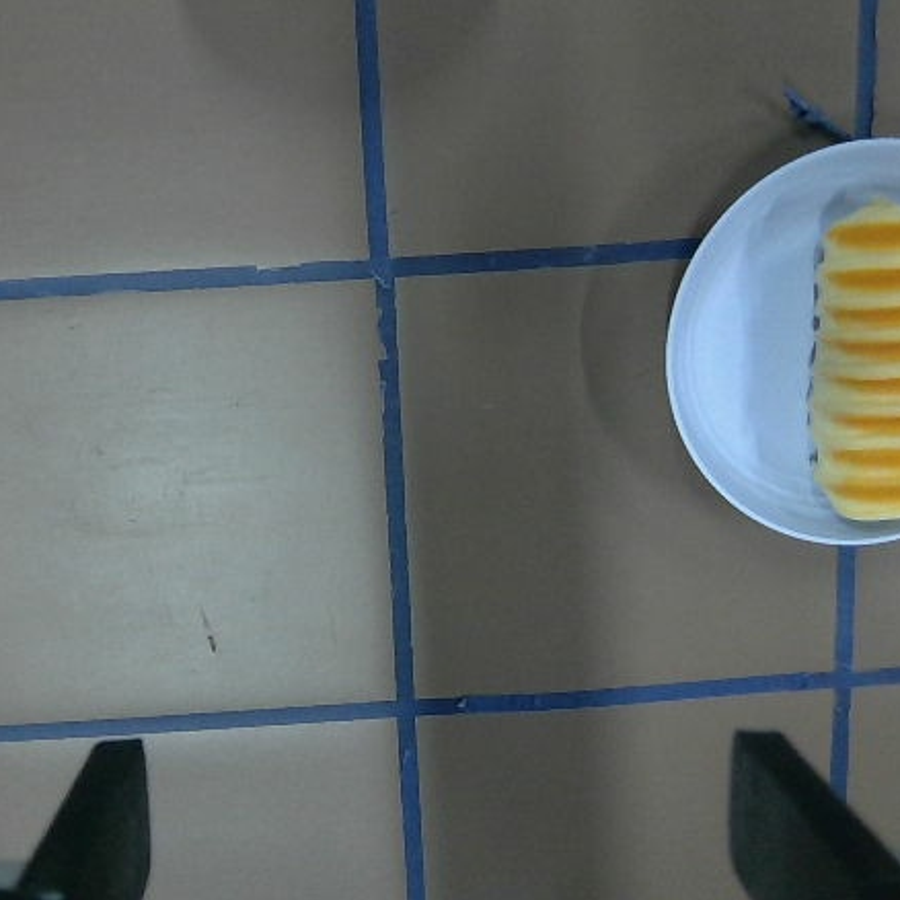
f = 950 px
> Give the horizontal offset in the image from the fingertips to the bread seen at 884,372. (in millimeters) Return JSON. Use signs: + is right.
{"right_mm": 231}
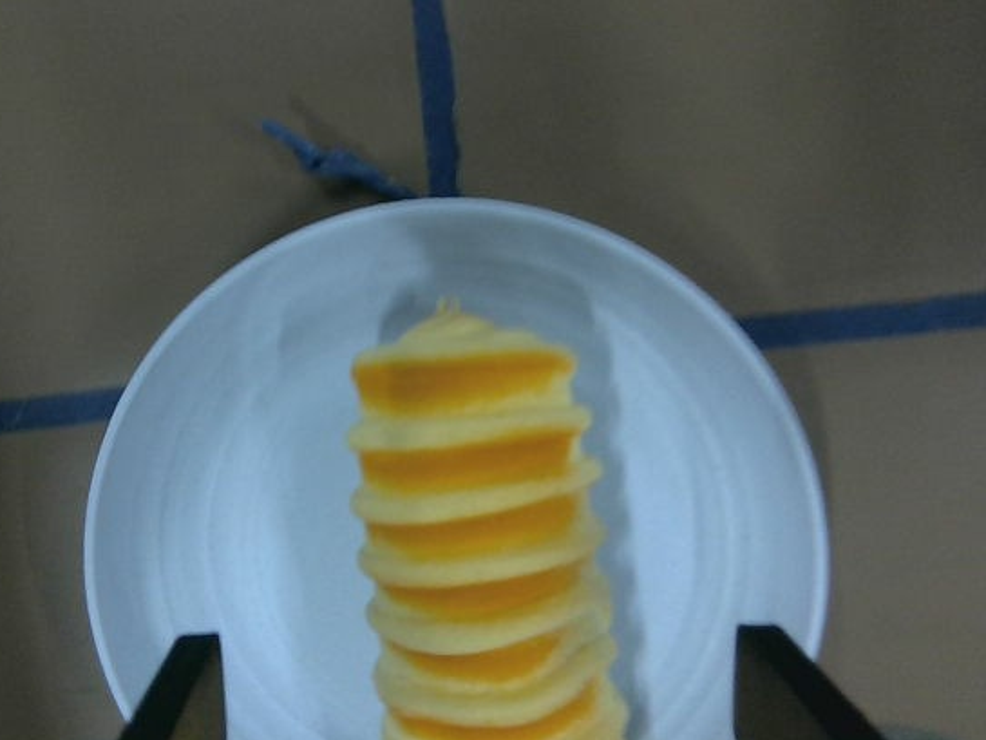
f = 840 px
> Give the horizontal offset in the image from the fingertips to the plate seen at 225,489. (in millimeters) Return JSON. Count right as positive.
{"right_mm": -67}
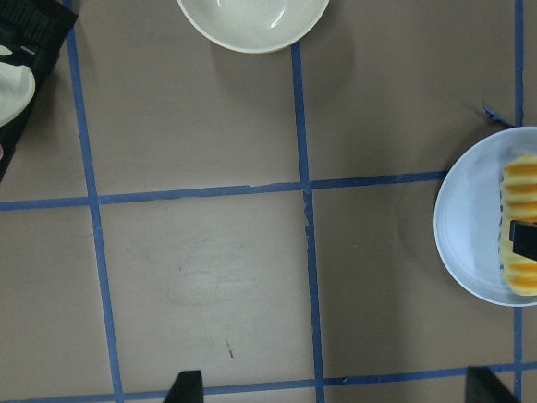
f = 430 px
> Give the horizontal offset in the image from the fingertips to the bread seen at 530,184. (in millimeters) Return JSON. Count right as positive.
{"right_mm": 227}
